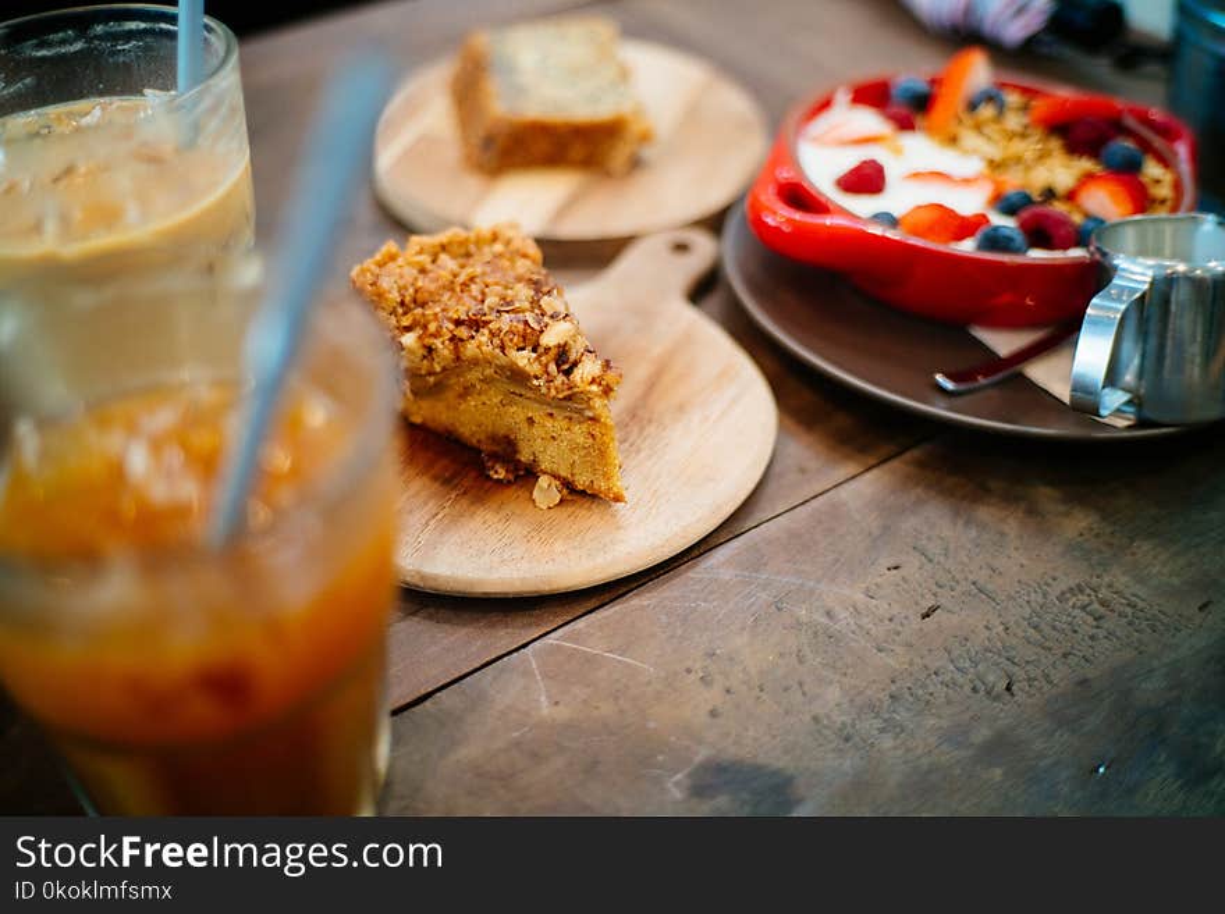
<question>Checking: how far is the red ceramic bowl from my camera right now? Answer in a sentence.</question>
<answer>The distance between the lens and the red ceramic bowl is 63.6 cm.</answer>
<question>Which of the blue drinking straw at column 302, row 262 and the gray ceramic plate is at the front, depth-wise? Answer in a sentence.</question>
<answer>Comparing how far the blue drinking straw at column 302, row 262 and the gray ceramic plate are from the camera, the nearer is the blue drinking straw.</answer>
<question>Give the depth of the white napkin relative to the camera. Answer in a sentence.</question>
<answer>Along the camera's viewing axis, the white napkin is 63.8 cm out.</answer>
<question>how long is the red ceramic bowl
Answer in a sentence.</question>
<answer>Tip to tip, the red ceramic bowl measures about 15.9 cm.</answer>
